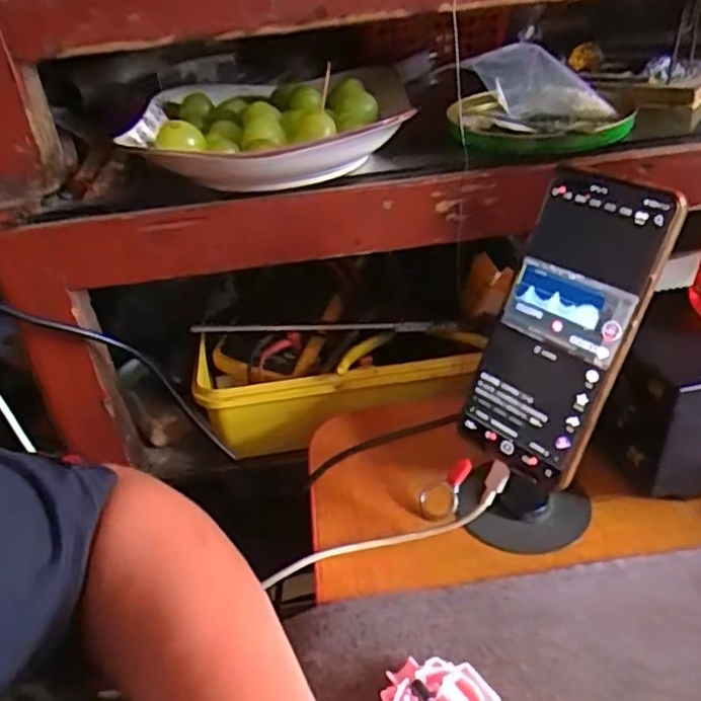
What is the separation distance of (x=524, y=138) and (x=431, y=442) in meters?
0.215

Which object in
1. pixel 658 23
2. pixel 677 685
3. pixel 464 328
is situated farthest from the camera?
pixel 658 23

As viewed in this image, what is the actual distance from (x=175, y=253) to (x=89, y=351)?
0.098m

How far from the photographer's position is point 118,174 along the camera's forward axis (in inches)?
18.71

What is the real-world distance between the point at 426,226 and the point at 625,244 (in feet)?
0.496

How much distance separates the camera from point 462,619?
36.3cm

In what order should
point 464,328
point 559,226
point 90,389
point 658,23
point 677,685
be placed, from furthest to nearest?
point 658,23 → point 464,328 → point 90,389 → point 559,226 → point 677,685

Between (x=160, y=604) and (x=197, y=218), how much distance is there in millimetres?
251

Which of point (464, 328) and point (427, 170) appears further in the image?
point (464, 328)

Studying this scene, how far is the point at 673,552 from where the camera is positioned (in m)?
0.391

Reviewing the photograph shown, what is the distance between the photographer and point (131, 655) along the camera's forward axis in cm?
27.2

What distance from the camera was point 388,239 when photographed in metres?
0.473

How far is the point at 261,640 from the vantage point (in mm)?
282

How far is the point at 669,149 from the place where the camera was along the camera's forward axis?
0.468m

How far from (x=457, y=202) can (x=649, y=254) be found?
0.512ft

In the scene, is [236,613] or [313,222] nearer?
[236,613]

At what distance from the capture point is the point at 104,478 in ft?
1.100

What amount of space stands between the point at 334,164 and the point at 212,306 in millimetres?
261

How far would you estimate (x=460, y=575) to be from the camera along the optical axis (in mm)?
400

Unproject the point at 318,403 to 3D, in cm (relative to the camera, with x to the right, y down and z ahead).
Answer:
(-2.6, 4.3, 56.2)

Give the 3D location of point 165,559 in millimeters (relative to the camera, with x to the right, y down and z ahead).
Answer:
(-83, 94, 307)

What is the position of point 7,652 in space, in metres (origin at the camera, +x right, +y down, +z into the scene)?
(-0.135, 0.119, 0.270)

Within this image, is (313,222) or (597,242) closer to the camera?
(597,242)
